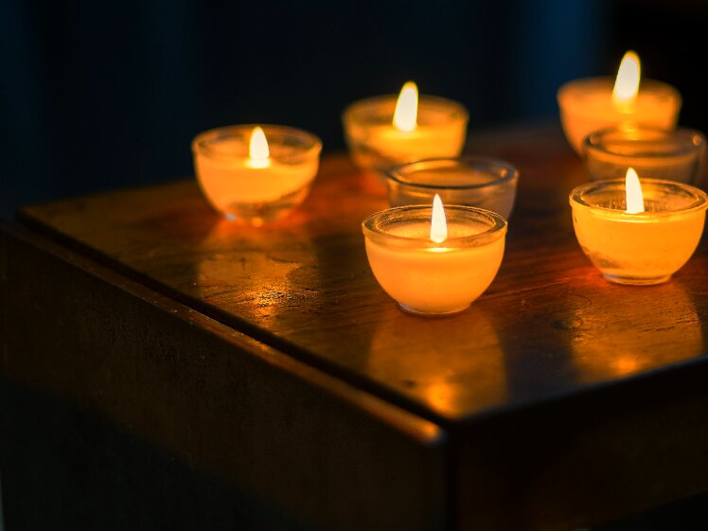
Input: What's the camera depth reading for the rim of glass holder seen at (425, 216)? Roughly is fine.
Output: 32in.
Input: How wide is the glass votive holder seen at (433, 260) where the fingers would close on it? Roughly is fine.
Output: 2in.
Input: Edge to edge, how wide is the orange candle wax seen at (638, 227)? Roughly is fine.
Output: 2in.
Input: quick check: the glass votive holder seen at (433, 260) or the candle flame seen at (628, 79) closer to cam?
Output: The glass votive holder.
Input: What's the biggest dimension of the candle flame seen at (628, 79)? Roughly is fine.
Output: 1in.
